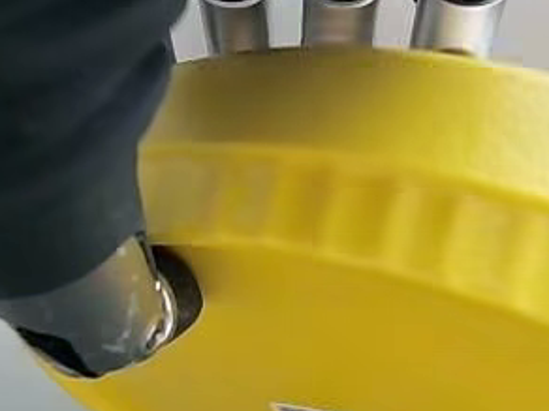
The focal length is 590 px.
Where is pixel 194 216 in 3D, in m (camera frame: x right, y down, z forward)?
(-0.014, 0.002, 0.105)

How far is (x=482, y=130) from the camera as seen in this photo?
0.285ft

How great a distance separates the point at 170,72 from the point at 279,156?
0.100 ft

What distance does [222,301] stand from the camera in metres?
0.15

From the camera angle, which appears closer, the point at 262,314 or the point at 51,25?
the point at 51,25

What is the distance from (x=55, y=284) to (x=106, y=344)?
2.4 cm

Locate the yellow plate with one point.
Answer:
(521, 327)

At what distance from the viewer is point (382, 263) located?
8.7 centimetres

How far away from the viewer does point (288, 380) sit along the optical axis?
178 millimetres

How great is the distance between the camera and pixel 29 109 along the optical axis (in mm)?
54

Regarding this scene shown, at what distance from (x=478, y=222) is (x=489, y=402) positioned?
0.09 meters

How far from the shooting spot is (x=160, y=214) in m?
0.11

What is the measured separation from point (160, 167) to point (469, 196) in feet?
0.18

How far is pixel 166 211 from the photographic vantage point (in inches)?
4.26

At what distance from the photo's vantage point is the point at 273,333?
0.515 ft

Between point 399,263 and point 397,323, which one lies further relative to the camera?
point 397,323

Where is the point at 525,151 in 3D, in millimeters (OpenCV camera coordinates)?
(36, -8, 84)
